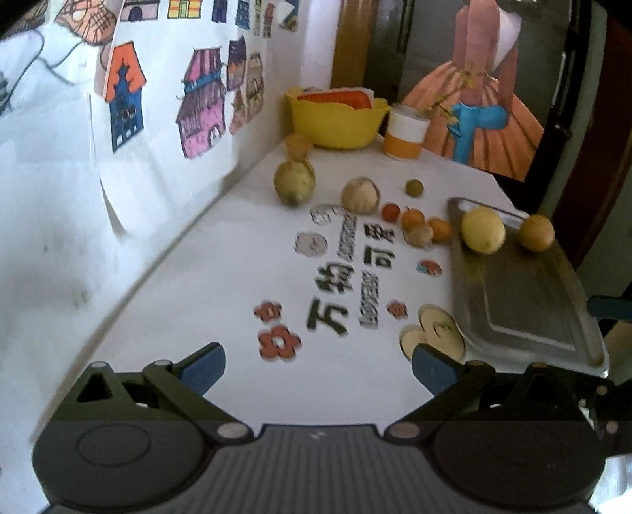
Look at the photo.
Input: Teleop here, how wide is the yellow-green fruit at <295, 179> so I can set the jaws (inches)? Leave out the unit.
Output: 2.0
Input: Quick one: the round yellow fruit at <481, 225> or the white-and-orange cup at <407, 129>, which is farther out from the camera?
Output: white-and-orange cup
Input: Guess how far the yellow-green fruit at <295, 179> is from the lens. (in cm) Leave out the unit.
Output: 33.0
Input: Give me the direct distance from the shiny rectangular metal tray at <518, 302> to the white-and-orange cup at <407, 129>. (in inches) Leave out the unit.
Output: 15.2
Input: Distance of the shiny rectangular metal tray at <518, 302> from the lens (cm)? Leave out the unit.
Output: 26.8
